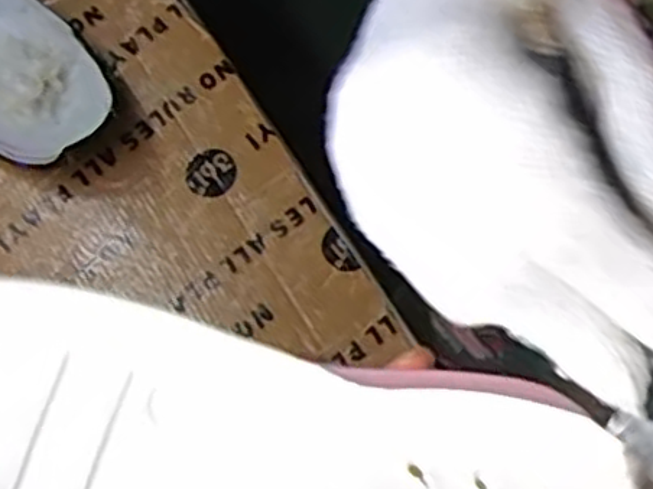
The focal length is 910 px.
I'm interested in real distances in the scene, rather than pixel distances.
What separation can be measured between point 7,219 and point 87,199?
0.168 ft

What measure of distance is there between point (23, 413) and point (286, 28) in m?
0.807

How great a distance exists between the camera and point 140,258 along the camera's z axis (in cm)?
58.0

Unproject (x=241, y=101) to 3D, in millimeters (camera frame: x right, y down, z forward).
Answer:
(-57, -97, 608)

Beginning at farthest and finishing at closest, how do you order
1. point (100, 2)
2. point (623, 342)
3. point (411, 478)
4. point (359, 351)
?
point (100, 2), point (359, 351), point (411, 478), point (623, 342)

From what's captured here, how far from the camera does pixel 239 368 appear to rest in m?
0.262

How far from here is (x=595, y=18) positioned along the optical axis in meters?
0.216

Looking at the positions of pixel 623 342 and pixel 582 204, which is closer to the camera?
pixel 582 204

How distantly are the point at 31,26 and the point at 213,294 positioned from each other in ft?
0.708

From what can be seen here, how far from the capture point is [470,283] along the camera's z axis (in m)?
0.216

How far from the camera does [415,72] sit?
20.3 centimetres

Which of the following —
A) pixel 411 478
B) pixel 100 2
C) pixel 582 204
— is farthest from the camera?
pixel 100 2

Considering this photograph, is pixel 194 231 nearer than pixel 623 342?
No

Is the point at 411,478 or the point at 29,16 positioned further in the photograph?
the point at 29,16

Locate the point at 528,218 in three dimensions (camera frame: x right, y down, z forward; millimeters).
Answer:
(44, -6, 199)

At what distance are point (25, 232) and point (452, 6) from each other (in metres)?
0.442

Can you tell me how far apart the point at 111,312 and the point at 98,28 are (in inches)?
16.30

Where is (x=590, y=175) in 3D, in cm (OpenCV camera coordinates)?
(5.8, -1.5, 19.8)

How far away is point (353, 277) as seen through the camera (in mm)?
578

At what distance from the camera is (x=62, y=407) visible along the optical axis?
243 millimetres

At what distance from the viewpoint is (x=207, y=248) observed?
58.3 cm

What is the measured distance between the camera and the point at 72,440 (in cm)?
23.9

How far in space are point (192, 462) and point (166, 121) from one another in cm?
39.3
